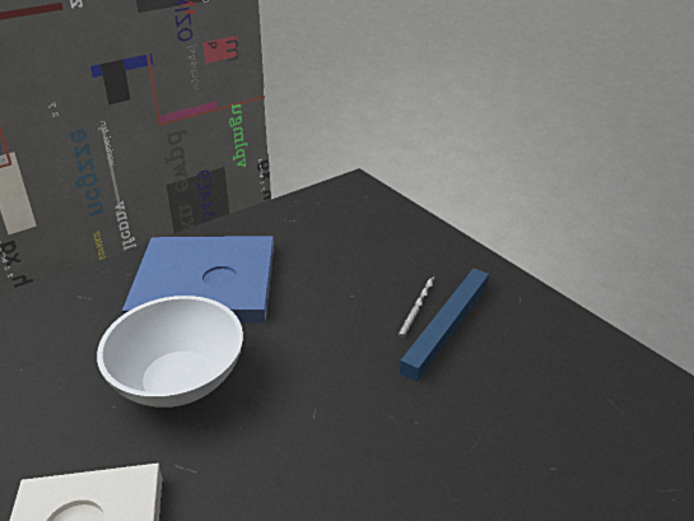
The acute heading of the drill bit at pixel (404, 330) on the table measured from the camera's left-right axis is 66°.
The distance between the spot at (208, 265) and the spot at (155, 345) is 4.0 in.
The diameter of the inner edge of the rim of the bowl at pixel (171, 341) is 3.7 in.
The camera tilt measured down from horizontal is 36°.
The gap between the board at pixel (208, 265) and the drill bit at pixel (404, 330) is 4.2 in.
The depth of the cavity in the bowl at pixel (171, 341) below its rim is 1.3 in.
